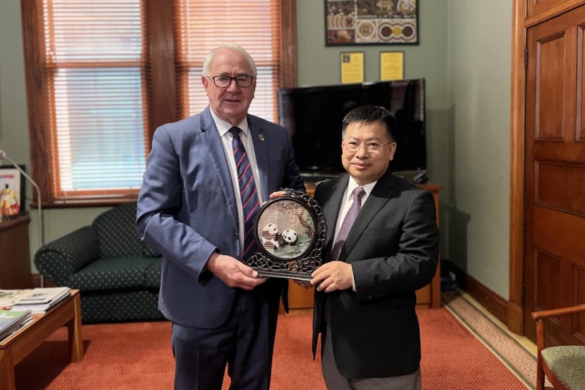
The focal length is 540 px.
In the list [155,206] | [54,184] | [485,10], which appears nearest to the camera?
[155,206]

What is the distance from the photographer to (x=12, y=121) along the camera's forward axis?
4179 millimetres

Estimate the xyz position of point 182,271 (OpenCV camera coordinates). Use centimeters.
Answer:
(-34, 24, 167)

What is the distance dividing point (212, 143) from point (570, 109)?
6.23 feet

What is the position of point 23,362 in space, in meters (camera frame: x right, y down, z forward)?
(-1.53, 0.95, 3.07)

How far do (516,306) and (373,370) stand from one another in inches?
81.2

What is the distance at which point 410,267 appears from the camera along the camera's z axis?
145cm

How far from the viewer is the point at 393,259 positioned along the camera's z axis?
1471 millimetres

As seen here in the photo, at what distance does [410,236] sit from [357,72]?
3.00 m

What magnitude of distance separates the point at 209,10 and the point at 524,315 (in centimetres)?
314

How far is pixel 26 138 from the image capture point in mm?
4198

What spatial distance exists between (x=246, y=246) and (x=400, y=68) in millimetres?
3042

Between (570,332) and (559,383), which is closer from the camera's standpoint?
(559,383)

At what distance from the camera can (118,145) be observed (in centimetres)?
428

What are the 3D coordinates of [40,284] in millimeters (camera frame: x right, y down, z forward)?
(-1977, 702, 4233)

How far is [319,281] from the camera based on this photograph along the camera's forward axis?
57.4 inches

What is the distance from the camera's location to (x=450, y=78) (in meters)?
4.32

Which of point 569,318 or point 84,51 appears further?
point 84,51

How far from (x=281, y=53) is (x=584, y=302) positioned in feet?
9.03

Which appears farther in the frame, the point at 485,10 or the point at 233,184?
the point at 485,10

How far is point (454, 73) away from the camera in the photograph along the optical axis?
13.8 ft

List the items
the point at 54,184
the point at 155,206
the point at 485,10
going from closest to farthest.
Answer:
the point at 155,206 → the point at 485,10 → the point at 54,184

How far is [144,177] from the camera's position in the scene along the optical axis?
1676 millimetres
